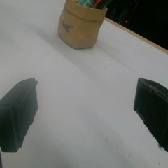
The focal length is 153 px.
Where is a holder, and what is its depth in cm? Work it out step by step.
Location: (80, 24)
Endpoints: (59, 18), (99, 30)
Apparent size = √((99 - 59)² + (30 - 18)²) = 42 px
True size ≈ 7.8 cm
Depth = focal length × true size / apparent size = 153 × 7.8 / 42 = 28.4 cm
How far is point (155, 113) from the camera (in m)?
0.079
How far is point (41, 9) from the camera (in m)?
0.417
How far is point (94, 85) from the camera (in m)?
0.222
